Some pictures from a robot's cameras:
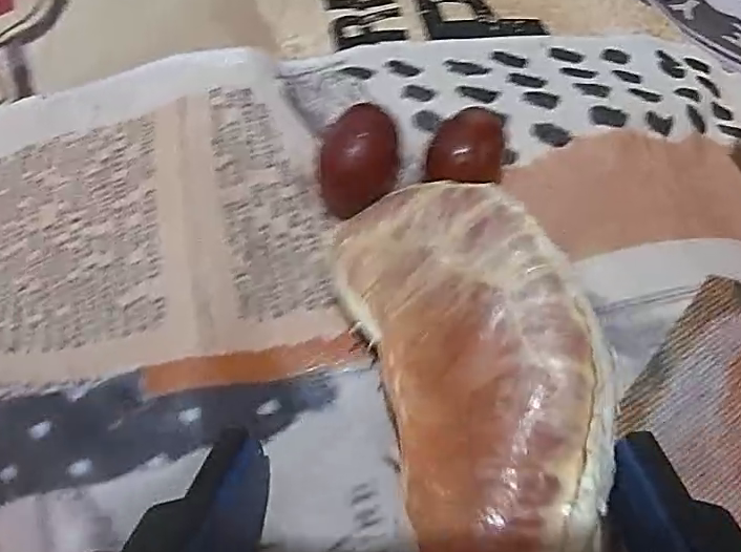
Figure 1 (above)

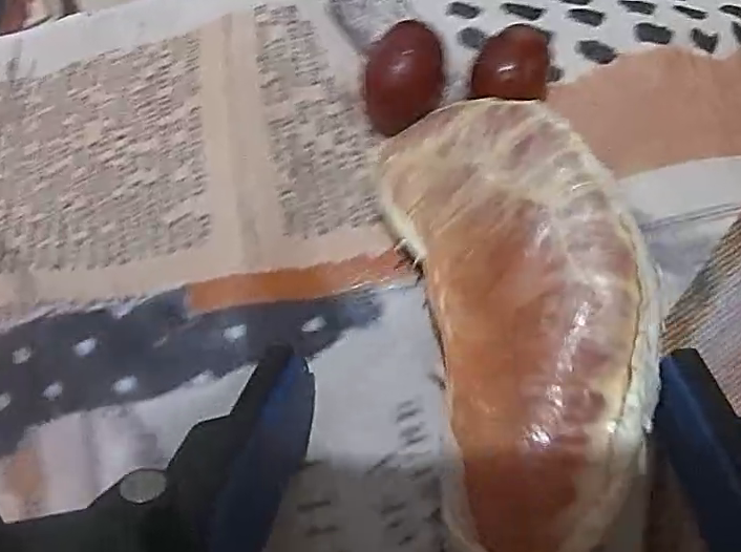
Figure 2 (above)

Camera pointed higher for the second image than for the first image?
no
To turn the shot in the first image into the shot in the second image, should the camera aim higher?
no
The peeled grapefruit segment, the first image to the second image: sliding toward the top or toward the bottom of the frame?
toward the top
